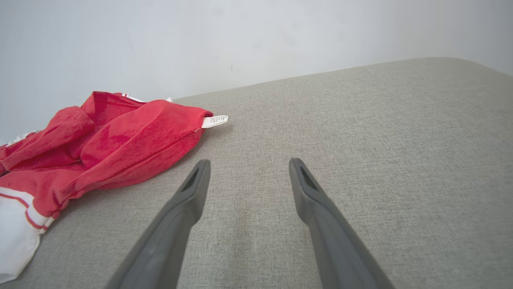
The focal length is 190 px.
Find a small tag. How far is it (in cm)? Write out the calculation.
Pixel: (211, 121)
Endpoints: (202, 123), (227, 120)
Apparent span = √((227 - 202)² + (123 - 120)²) = 25 px
Real span ≈ 3.2 cm
Depth = focal length · real span / apparent span = 190 · 3.2 / 25 = 24.3 cm
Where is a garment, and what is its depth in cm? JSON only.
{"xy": [113, 141], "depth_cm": 22.7}
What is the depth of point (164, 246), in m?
0.064
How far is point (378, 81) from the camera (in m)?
0.292
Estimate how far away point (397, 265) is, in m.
0.119
